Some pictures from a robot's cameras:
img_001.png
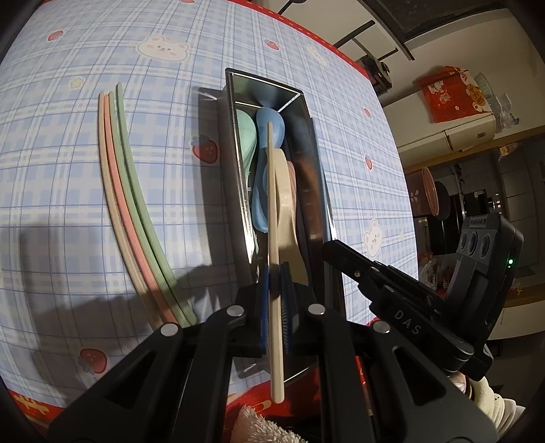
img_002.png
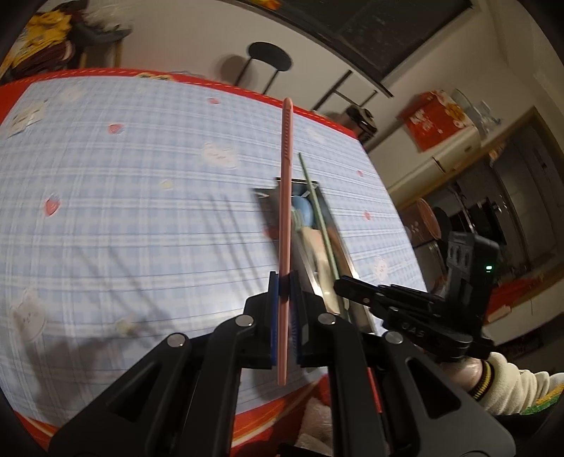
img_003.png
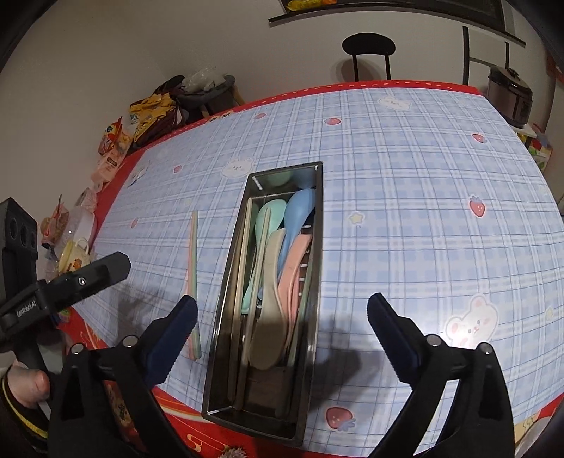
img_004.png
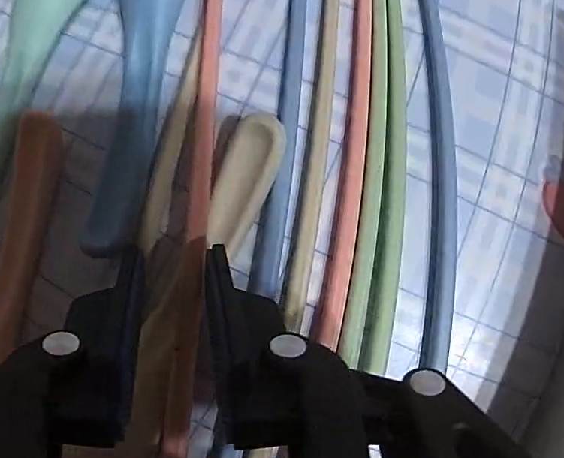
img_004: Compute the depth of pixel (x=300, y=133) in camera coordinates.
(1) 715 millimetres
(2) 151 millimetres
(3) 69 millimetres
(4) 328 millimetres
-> (2)
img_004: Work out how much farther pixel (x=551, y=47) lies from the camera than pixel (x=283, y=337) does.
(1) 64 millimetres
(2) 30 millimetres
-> (1)
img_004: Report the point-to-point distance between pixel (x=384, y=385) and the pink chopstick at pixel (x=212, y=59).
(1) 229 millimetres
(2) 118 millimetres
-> (2)
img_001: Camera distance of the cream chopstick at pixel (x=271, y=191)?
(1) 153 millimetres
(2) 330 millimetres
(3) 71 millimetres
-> (1)
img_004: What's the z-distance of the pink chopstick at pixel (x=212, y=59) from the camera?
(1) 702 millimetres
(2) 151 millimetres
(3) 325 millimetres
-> (2)
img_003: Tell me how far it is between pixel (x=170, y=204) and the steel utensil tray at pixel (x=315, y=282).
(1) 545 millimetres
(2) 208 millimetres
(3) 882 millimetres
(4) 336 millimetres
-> (4)
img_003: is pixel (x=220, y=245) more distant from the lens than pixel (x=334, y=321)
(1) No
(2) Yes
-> (2)
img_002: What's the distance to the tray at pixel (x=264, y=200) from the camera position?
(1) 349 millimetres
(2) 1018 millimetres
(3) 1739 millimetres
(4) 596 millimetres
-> (1)
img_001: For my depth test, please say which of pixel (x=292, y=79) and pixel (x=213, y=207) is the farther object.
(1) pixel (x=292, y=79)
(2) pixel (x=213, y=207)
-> (1)
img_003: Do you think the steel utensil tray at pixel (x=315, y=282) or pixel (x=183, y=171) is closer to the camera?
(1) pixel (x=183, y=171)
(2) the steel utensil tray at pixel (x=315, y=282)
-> (2)
